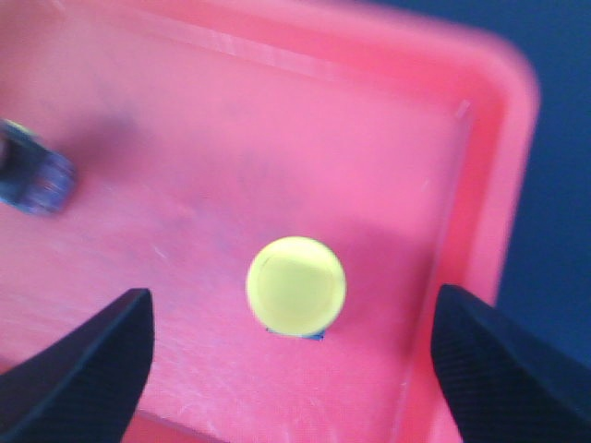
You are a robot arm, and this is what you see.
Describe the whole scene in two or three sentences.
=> The camera looks down into a shallow container with raised, rounded edges, with two dark gripper fingers at the bottom corners of the view. A small object with a round top sits between the fingers, and another small, dark, blurry object is at the left edge. Beyond the container on the right is a dark blue surface.
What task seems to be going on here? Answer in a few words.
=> Picking small parts from a tray
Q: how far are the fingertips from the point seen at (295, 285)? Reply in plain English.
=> 6.9 cm from the fingertips.
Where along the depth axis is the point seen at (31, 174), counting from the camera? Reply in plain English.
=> I'd estimate 23.6 cm.
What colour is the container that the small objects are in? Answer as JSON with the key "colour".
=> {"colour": "pinkish red"}
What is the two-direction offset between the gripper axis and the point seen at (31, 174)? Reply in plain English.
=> Needs 13.4 cm to the left and 0.2 cm up to point at the point seen at (31, 174).
